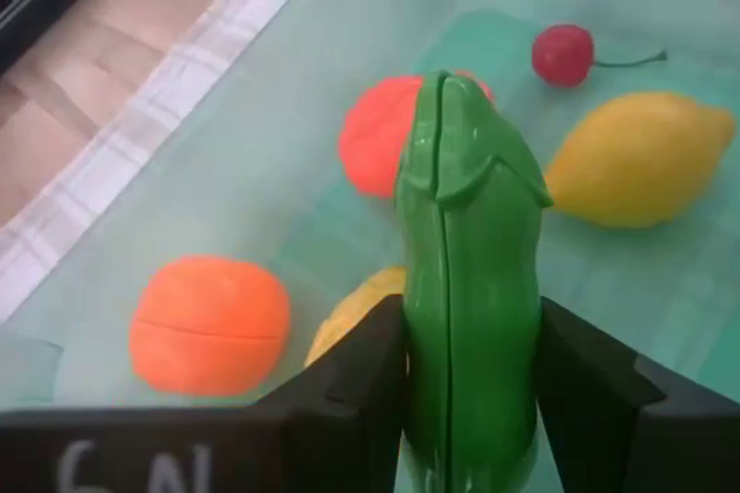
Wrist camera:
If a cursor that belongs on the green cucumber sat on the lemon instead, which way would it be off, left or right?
right
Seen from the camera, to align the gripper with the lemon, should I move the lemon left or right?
left
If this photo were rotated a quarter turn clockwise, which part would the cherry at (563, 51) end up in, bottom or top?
bottom
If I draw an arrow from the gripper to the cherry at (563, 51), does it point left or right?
right
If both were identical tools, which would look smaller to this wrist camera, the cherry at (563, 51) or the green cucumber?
the cherry
